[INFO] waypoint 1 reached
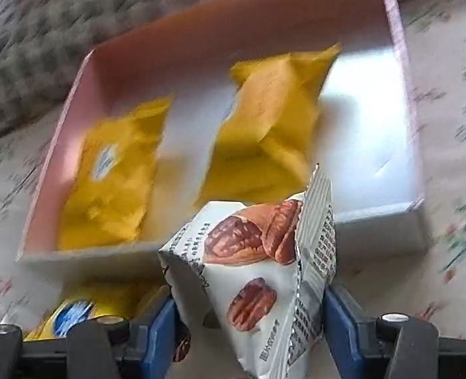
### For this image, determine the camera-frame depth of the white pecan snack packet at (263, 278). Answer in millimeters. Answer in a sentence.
The depth is 120 millimeters.

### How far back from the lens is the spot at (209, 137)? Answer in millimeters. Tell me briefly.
336 millimeters.

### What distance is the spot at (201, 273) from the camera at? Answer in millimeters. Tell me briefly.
Depth: 123 millimeters.

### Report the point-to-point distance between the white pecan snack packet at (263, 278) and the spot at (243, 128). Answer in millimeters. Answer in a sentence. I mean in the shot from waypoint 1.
I'd say 143 millimeters.

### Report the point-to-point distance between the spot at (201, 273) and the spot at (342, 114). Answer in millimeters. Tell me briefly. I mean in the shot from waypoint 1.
Best guess: 195 millimeters.

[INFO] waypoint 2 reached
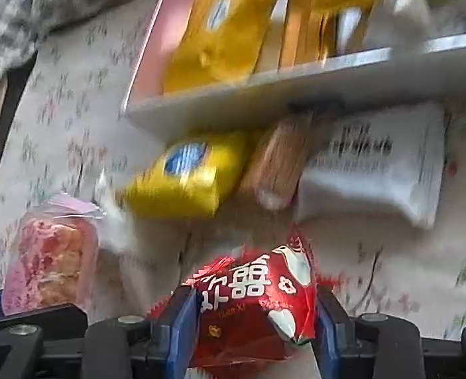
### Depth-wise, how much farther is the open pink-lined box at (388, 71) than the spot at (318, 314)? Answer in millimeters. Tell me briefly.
100 millimeters.

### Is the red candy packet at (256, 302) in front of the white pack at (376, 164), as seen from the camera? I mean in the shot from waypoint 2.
yes

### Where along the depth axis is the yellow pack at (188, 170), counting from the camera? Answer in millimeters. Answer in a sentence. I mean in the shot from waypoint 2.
It's roughly 251 millimeters from the lens.

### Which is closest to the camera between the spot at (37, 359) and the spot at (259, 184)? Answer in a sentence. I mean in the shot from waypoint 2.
The spot at (37, 359) is the nearer one.

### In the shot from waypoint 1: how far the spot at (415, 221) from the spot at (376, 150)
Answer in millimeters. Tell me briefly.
Roughly 77 millimeters.

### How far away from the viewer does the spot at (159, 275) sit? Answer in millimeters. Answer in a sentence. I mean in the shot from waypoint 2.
It's 272 millimeters away.

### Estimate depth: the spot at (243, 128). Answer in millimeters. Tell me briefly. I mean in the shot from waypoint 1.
253 millimeters from the camera.

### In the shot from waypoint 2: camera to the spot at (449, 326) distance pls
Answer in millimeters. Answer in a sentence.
The spot at (449, 326) sits about 187 millimeters away.

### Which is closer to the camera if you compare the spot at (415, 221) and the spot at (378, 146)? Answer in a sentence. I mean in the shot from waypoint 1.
The spot at (415, 221) sits closer.

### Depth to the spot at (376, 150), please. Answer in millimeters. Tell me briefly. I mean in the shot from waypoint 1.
About 268 millimeters from the camera.

